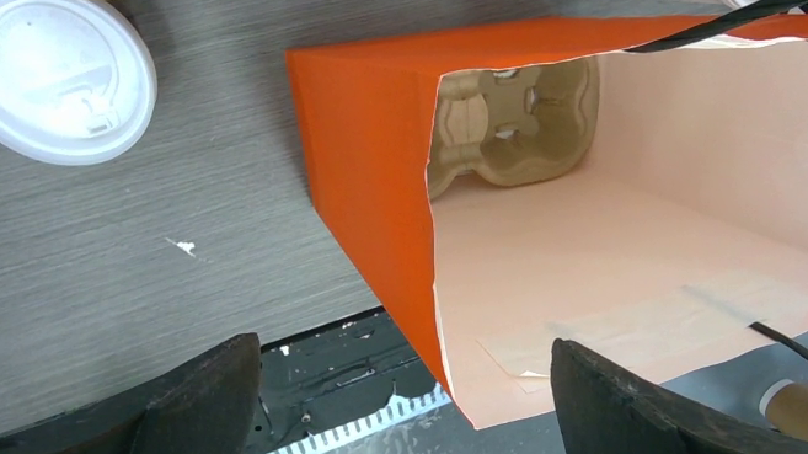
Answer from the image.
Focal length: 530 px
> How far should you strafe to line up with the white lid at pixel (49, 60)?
7.5 inches to the left
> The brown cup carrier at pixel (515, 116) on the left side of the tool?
Nope
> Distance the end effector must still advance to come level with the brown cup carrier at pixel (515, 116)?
About 11.1 inches
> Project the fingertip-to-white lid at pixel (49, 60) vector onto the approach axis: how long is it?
About 7.3 inches
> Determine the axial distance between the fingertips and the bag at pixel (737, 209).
About 5.8 inches
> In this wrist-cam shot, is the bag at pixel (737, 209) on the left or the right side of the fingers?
Right
